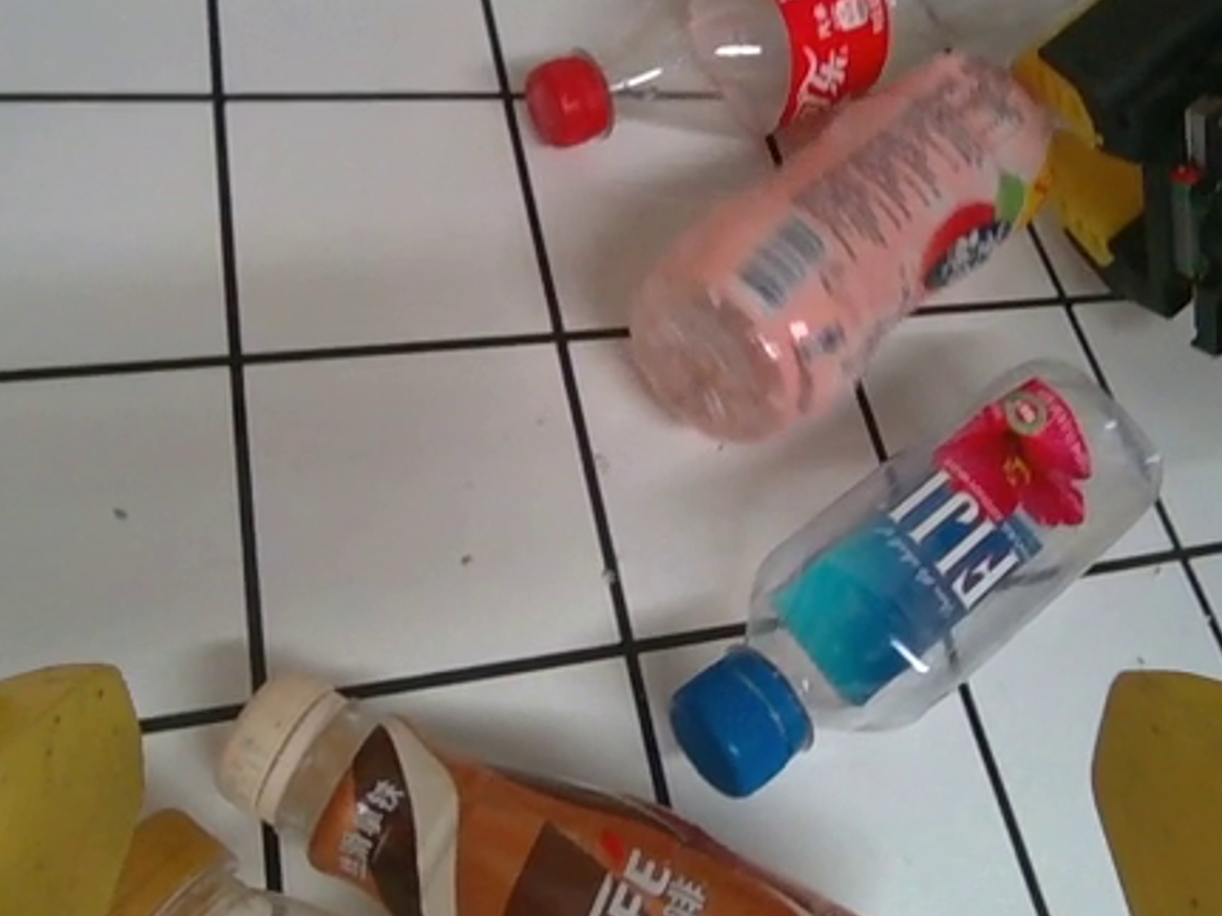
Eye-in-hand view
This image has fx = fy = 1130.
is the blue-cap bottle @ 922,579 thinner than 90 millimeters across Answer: yep
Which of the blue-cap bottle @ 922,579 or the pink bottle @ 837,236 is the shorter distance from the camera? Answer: the blue-cap bottle
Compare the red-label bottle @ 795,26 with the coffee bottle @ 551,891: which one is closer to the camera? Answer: the coffee bottle
